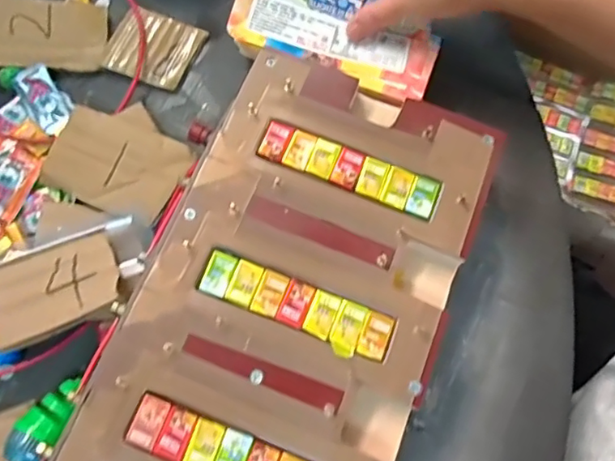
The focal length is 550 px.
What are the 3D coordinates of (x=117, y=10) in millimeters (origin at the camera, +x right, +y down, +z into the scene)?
(-163, -188, 457)

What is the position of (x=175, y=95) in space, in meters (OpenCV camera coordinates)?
(-0.106, -0.108, 0.431)

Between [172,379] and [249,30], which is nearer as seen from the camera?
[172,379]

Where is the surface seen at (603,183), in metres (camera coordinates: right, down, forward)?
(0.437, -0.070, 0.804)

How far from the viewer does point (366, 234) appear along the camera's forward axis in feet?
1.131

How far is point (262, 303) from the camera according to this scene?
1.095ft

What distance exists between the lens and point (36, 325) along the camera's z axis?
34.5 cm

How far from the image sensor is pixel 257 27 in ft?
1.293

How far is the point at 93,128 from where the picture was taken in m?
0.400

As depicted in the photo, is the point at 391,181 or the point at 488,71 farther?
the point at 488,71

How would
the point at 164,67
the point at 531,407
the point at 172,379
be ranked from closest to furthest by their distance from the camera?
the point at 172,379 < the point at 531,407 < the point at 164,67

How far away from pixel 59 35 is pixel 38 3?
1.19 inches

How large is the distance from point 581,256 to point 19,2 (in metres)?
0.630

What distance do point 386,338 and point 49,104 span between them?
30.9 centimetres

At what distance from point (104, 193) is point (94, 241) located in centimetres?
3.8

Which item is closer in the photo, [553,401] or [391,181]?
[391,181]

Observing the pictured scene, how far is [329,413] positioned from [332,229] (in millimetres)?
108

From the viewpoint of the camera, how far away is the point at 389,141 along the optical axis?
362 mm

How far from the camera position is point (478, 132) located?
0.367 m

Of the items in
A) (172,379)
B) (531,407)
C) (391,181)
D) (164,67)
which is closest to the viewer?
(172,379)

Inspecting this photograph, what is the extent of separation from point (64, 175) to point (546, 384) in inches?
14.80

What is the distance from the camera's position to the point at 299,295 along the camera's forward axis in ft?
1.102

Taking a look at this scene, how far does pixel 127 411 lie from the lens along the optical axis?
318mm
